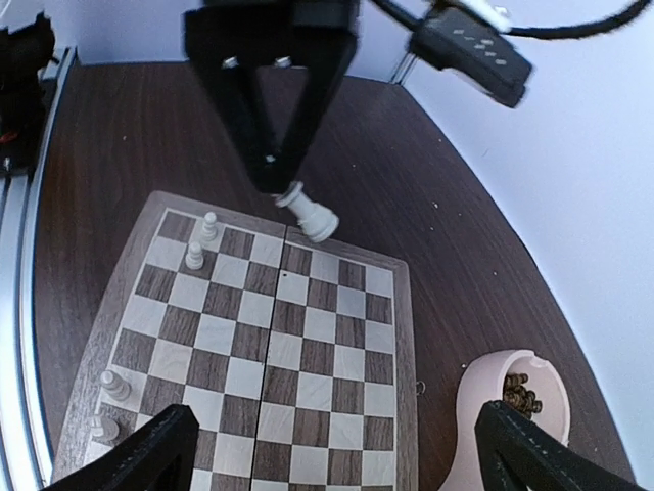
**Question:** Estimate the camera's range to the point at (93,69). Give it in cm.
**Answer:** Roughly 41.1 centimetres.

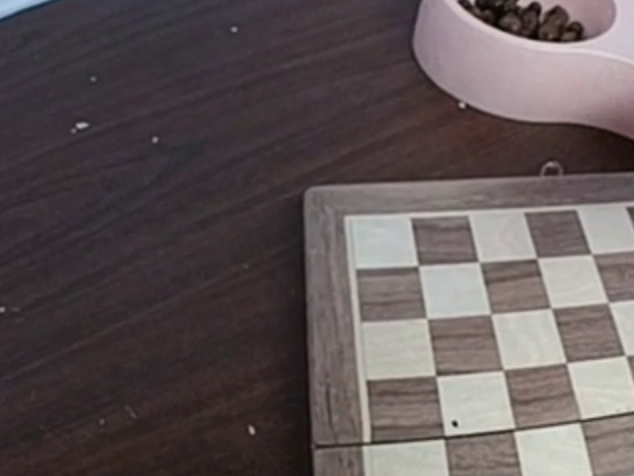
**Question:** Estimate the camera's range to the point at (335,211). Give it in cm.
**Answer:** Roughly 34.6 centimetres.

